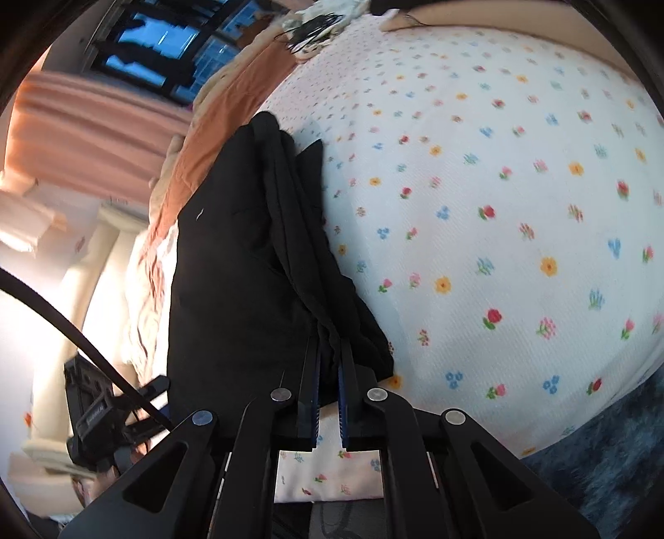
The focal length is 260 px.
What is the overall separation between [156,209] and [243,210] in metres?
1.089

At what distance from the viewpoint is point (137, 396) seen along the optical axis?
15.1 cm

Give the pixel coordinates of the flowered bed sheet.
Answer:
(518, 215)

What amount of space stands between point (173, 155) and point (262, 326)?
1638 millimetres

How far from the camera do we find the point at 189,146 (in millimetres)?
708

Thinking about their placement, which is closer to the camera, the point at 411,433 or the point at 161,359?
the point at 411,433

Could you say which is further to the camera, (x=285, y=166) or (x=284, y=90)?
(x=284, y=90)

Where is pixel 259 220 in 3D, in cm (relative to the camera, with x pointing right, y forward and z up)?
(-5.1, 18.6, 4.6)

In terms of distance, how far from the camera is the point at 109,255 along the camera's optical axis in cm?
123.2

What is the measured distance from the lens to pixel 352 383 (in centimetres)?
8.2

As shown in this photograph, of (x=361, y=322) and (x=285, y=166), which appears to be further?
(x=285, y=166)

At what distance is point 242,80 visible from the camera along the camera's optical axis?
0.594 metres

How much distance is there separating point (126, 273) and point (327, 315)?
163.7cm

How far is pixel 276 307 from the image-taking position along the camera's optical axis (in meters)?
0.163

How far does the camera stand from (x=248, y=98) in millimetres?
624

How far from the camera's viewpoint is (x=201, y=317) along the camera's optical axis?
21.0 cm

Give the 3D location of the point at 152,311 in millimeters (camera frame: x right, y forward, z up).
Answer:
(-666, 808, -118)

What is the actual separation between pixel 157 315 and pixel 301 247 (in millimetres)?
904
